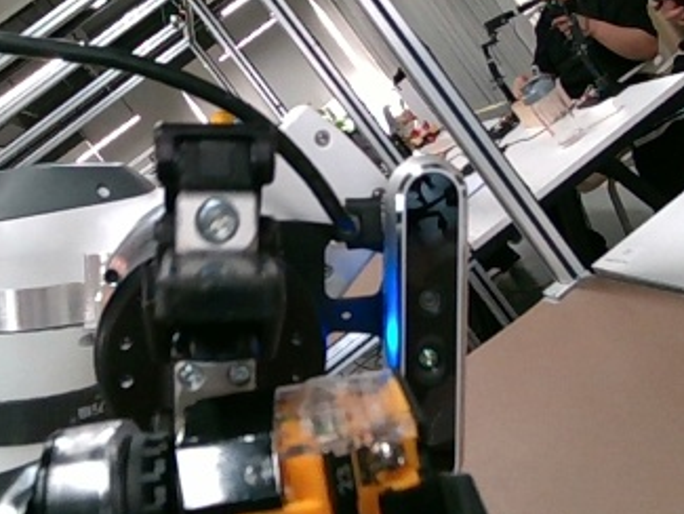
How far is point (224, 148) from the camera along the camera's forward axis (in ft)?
0.581

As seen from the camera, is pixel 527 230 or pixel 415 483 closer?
pixel 415 483

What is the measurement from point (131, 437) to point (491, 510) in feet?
2.670

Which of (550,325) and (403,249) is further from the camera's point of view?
(550,325)

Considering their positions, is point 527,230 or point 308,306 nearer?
point 308,306

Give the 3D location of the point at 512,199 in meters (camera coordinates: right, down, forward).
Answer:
(0.270, -0.094, 1.306)

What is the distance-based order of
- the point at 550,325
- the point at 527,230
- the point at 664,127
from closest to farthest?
the point at 550,325 < the point at 527,230 < the point at 664,127

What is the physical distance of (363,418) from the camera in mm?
145

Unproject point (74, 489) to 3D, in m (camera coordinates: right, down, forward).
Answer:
(-0.045, 0.039, 0.139)

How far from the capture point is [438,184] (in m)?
0.214

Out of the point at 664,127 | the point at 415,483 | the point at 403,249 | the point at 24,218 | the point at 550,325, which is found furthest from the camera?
the point at 664,127

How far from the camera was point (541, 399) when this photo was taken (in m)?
1.052

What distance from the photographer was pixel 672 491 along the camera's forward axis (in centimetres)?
73.9

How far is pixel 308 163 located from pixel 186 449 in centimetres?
9.6

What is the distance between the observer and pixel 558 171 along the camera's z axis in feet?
6.910

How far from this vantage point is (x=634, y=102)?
223.3cm

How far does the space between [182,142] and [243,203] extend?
0.062ft

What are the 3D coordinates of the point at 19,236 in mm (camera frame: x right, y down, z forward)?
(-119, -8, 295)

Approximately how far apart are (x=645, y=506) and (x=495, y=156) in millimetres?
670

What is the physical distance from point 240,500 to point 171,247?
5.8cm

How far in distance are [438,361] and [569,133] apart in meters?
2.261

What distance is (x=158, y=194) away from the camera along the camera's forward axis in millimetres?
322

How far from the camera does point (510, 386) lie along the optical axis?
44.95 inches
